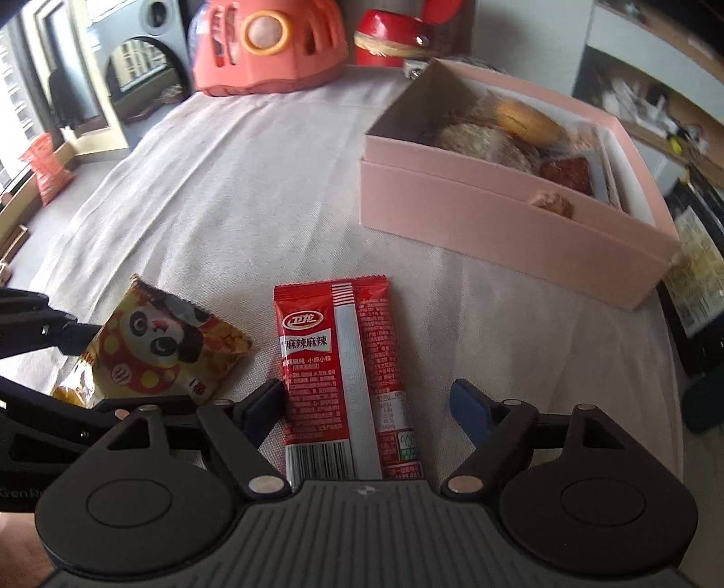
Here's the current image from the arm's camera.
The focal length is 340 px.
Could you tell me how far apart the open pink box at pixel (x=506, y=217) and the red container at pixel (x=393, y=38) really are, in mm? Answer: Around 898 millimeters.
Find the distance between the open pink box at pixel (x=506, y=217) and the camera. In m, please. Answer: Somewhere near 0.170 meters.
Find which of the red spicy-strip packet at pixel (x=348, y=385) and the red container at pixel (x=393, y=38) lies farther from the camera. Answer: The red container lies farther out.
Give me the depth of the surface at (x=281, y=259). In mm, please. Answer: I'd say 206 millimeters.
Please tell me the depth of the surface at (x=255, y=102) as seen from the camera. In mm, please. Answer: 338 millimeters.
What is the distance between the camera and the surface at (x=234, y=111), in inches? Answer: The depth is 12.9 inches.
